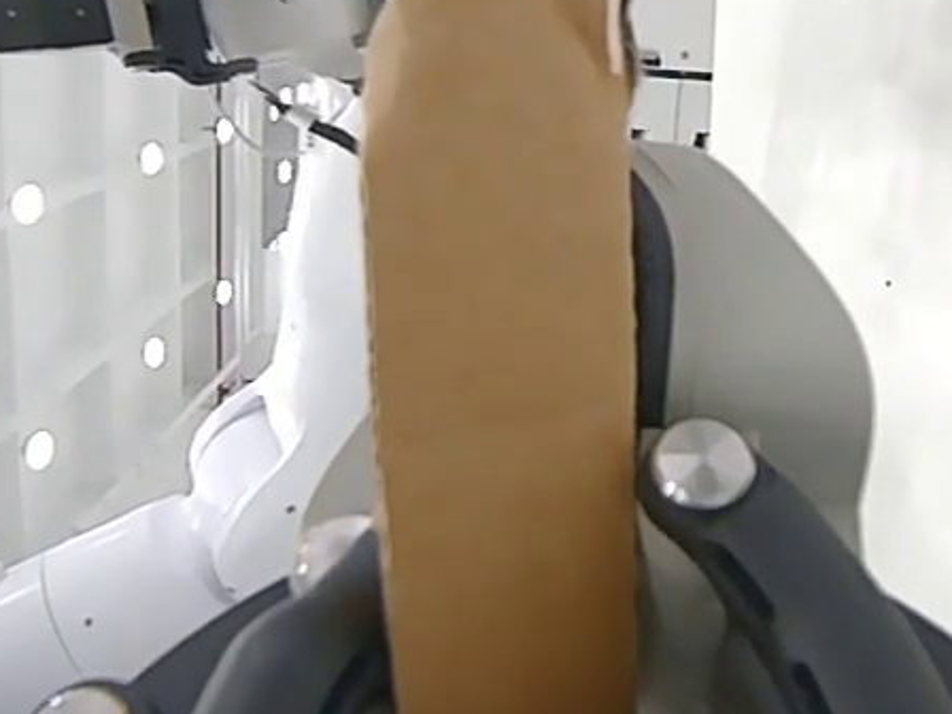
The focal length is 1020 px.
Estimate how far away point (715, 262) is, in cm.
10.5
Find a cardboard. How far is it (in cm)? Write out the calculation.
Position in the image: (494, 139)
Endpoints: (362, 145), (627, 139)
Span in pixels = √((627 - 362)² + (145 - 139)²) = 265 px
Real span ≈ 2.0 cm
Distance = focal length × real span / span in pixels = 1020 × 2.0 / 265 = 7.7 cm
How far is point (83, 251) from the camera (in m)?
5.989
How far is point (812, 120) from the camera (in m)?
0.488
